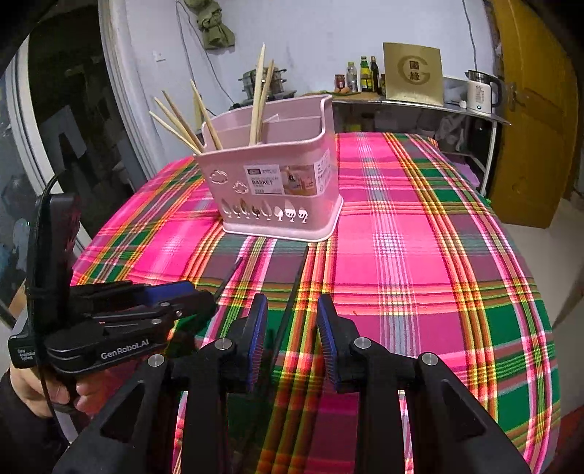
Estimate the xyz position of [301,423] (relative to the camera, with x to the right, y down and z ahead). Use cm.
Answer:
(0.7, 11.9, 11.5)

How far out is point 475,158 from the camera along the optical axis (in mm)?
988

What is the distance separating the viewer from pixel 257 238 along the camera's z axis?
0.265 meters

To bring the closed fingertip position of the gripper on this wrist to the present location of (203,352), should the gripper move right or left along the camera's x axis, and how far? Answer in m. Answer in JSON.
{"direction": "left", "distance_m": 0.033}

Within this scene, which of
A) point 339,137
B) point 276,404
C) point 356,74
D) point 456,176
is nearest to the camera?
point 276,404

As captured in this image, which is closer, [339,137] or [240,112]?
[240,112]

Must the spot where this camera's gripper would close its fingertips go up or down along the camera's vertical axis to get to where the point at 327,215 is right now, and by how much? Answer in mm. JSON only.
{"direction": "up", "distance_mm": 68}

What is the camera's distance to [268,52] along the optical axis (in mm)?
1128

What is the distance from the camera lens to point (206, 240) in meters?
0.282

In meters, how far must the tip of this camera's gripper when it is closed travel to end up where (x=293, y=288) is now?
0.072

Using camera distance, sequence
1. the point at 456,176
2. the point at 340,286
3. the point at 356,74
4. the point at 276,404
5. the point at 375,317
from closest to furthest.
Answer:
1. the point at 276,404
2. the point at 375,317
3. the point at 340,286
4. the point at 456,176
5. the point at 356,74

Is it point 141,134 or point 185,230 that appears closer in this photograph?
point 185,230

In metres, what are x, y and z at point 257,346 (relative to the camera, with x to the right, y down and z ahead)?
(-0.013, 0.042, 0.085)

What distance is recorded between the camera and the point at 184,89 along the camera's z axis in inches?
39.50

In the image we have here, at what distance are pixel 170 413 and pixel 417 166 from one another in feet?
1.414

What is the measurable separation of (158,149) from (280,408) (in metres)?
1.316

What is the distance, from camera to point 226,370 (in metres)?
0.069

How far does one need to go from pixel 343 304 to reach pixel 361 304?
0.015 meters

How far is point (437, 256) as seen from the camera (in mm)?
191

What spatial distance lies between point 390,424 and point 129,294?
20.8 cm

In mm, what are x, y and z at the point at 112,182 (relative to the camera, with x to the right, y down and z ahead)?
(-2460, -864, 2300)

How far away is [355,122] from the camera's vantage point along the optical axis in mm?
1235

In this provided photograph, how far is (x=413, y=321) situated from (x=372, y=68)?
150.3 cm

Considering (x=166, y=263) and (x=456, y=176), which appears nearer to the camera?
(x=166, y=263)

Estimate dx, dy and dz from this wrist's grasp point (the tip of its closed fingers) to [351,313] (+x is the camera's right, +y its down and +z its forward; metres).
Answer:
(0.048, 0.019, 0.043)

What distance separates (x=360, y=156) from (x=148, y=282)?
1.345 ft

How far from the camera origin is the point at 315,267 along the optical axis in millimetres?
214
